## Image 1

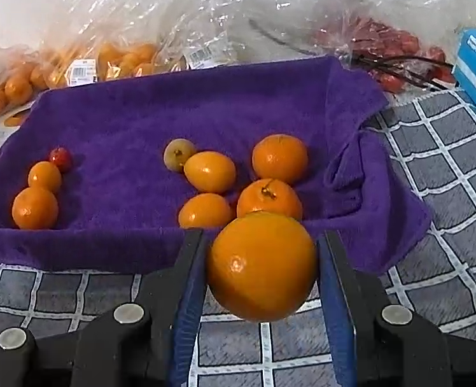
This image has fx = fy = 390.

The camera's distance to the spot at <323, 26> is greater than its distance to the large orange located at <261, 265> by 0.251 meters.
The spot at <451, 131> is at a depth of 0.302 meters.
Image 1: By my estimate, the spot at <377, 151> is 0.263 meters from the camera.
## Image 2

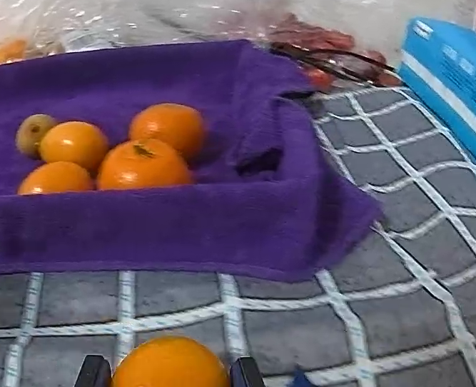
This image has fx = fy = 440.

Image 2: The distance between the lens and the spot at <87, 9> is 0.346 meters.
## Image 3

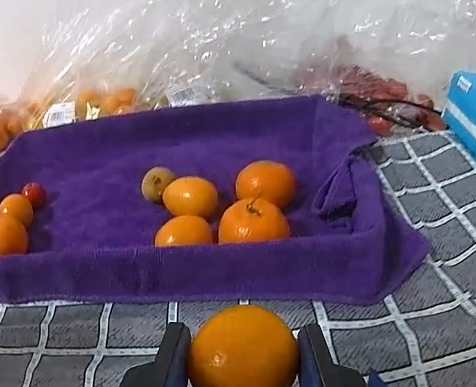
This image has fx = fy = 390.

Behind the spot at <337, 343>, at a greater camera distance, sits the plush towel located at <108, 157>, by 0.192 meters.
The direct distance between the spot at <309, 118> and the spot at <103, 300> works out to 0.241 meters.
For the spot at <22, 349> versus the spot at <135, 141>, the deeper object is the spot at <135, 141>.
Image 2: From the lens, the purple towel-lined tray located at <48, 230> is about 0.172 meters away.
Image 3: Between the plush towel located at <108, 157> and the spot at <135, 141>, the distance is 0.033 meters.
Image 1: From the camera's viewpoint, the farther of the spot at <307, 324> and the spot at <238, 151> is the spot at <238, 151>.
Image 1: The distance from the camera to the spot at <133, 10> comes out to 0.420 meters.
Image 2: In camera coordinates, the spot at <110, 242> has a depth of 0.176 meters.
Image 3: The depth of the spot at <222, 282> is 0.217 meters.
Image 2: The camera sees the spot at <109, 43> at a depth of 0.354 meters.
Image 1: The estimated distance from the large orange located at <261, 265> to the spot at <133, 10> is 0.416 meters.
